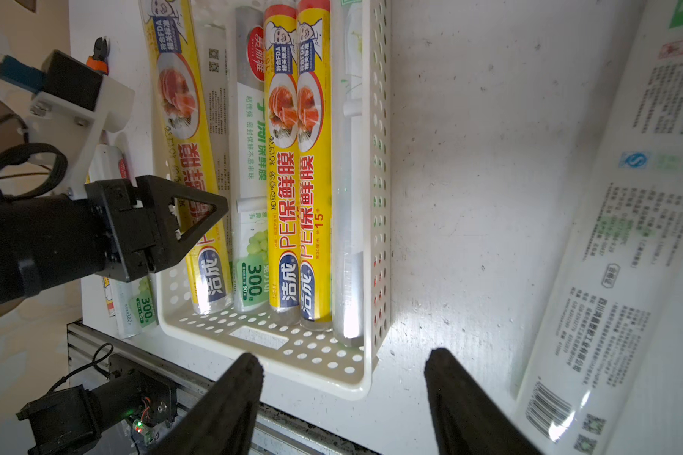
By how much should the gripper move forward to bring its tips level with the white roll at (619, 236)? The white roll at (619, 236): 6.6 centimeters.
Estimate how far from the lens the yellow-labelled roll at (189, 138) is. Around 24.8 centimeters.
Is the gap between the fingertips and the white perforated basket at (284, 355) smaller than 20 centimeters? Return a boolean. True
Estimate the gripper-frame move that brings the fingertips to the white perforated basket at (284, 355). It's 4.6 centimeters to the left, 10.9 centimeters down and 9.1 centimeters forward.
